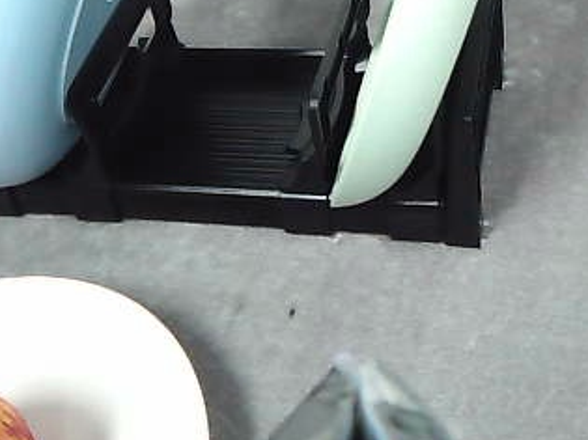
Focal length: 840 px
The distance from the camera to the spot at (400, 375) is 338 mm.
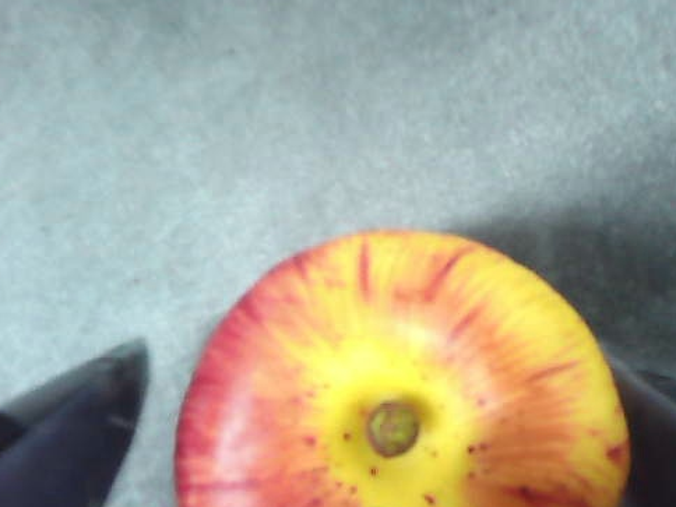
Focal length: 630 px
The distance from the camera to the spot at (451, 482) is 82 mm.
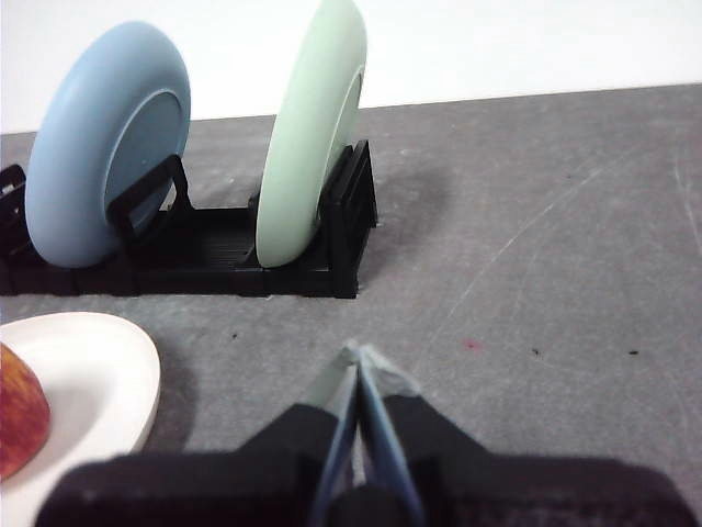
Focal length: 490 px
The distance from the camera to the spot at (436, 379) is 288 mm.
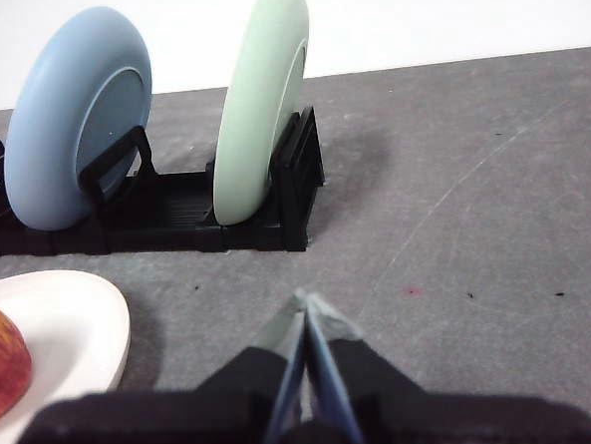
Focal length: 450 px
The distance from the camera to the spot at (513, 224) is 344 mm.
